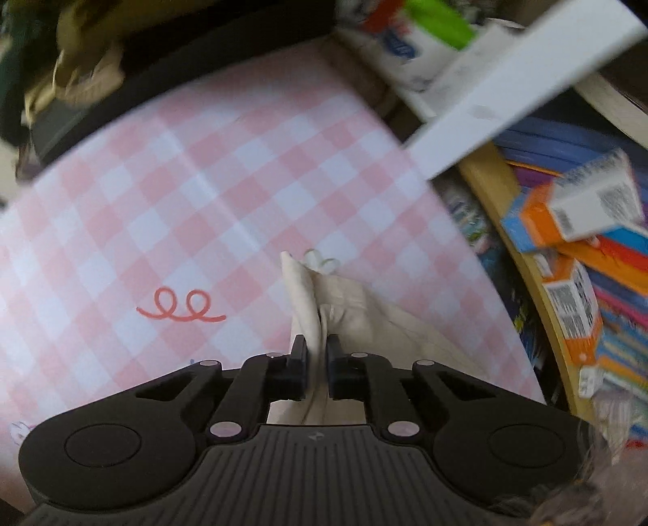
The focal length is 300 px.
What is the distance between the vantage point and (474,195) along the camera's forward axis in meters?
0.321

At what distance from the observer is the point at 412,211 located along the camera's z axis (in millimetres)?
267

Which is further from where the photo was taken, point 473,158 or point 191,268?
point 473,158

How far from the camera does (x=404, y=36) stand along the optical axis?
0.762 ft

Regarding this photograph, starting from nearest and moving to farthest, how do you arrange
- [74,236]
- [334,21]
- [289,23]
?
[74,236] < [289,23] < [334,21]

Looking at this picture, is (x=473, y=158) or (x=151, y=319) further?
(x=473, y=158)

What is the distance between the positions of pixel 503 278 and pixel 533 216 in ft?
0.497

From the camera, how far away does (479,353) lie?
0.267 m

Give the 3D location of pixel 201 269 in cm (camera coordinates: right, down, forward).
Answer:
(-7.9, -0.1, 20.4)

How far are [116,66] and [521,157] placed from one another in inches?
15.18

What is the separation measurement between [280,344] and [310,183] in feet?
0.421

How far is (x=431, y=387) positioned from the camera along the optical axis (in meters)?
0.070

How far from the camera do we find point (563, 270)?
0.243 metres

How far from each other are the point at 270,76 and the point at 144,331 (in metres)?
0.250

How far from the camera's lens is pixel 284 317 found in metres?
0.216

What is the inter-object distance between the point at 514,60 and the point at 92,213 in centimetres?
32.5

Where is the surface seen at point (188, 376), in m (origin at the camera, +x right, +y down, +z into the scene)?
(-0.036, 0.031, 0.079)

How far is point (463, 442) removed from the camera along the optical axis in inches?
1.89

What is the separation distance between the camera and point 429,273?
0.857 ft

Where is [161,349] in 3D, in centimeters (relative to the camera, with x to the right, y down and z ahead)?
(-10.4, 5.4, 18.6)

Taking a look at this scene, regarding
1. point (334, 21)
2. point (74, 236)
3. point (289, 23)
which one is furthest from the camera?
point (334, 21)

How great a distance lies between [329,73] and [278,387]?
0.303m

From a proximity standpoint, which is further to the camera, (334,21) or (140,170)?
(334,21)
